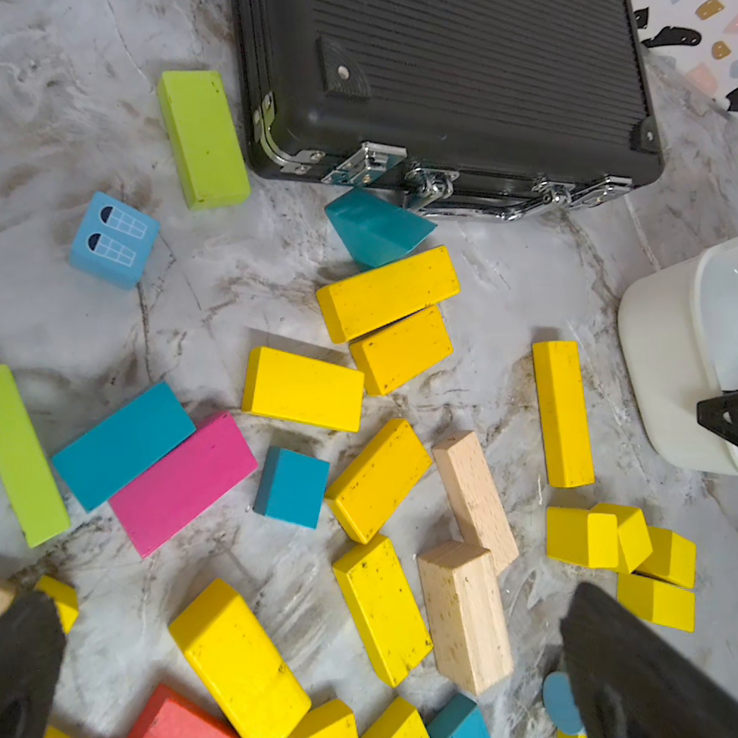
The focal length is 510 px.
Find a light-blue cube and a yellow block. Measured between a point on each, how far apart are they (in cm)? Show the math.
Light-blue cube: pixel (115, 240), depth ~ 21.5 cm
Yellow block: pixel (221, 638), depth ~ 20.4 cm
Difference in the image plane ~ 15.7 cm
Depth difference = 21.5 - 20.4 = 1.1 cm
Total distance = sqrt(difference in the image plane**2 + depth difference**2) = sqrt(15.7**2 + 1.1**2) = 15.7 cm
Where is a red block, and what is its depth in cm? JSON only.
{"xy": [176, 733], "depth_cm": 20.4}
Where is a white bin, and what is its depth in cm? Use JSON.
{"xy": [727, 321], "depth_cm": 43.9}
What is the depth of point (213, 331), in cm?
24.9
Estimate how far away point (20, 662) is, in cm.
8.2
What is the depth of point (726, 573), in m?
0.426
